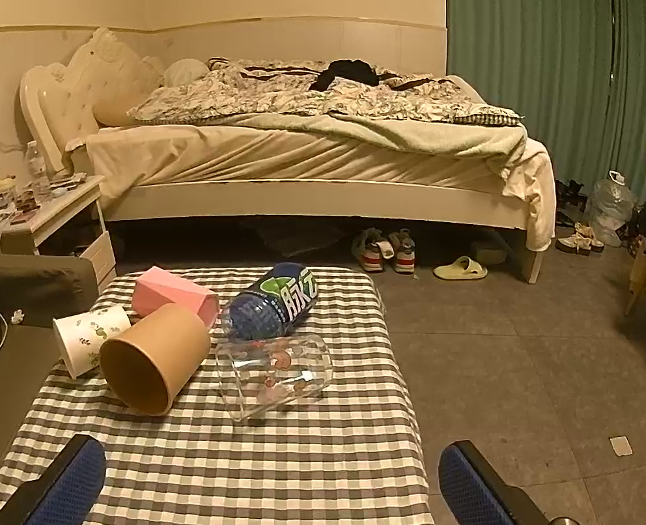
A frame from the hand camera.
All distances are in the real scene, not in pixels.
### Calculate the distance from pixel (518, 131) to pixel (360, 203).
0.69 meters.

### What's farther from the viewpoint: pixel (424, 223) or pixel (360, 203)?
Pixel (424, 223).

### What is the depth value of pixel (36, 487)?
0.06 meters.

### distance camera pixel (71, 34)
1.47 meters.

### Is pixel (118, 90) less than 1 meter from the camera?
No.

